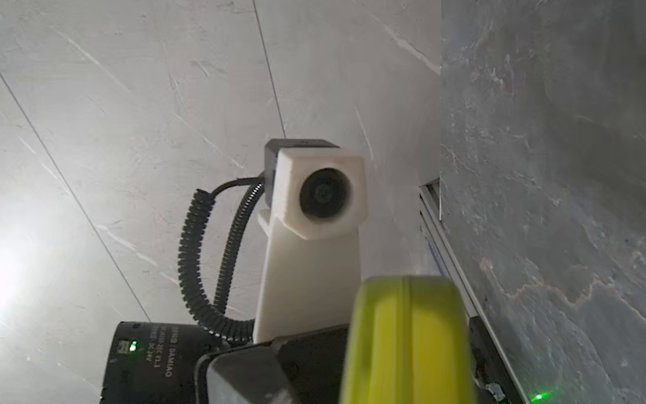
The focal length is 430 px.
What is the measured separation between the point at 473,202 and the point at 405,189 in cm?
20.3

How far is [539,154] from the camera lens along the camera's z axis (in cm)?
26.4

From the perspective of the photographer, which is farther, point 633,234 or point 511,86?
point 511,86

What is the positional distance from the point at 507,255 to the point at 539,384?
0.103m

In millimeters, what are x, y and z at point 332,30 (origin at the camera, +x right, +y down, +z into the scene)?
(16, -185, 508)

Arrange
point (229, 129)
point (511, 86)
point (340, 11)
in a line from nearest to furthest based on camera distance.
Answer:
1. point (511, 86)
2. point (340, 11)
3. point (229, 129)

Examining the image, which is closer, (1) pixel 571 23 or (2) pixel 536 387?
(1) pixel 571 23

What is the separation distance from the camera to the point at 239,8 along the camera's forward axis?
19.73 inches

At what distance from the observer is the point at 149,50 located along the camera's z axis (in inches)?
20.69

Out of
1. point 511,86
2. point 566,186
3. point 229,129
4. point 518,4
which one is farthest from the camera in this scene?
point 229,129

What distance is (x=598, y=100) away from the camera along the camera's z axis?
196mm

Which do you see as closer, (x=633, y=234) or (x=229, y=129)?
(x=633, y=234)

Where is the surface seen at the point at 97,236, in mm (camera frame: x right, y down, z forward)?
(-294, 46, 649)

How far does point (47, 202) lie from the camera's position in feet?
2.043

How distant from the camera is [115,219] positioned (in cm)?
63.2

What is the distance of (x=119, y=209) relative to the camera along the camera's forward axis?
62.6cm

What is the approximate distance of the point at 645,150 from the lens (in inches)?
6.64

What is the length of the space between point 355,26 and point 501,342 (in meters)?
0.366

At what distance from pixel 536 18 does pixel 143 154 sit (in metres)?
0.488

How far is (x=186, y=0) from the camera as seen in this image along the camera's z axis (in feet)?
1.637

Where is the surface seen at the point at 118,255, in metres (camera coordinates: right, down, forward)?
(-0.274, 0.071, 0.660)

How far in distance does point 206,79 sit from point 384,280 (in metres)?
0.492

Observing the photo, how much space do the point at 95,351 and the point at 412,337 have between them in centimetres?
80.0
